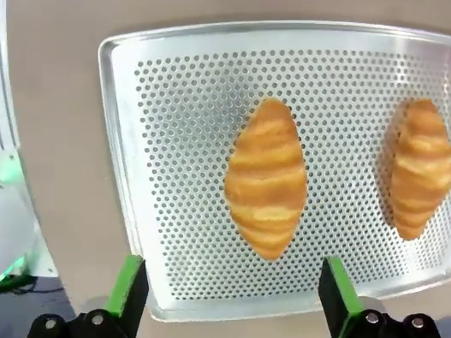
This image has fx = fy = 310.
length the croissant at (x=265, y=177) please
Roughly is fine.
12 cm

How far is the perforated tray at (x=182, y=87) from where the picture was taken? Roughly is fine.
26 cm

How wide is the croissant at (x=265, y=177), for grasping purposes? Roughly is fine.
7 cm

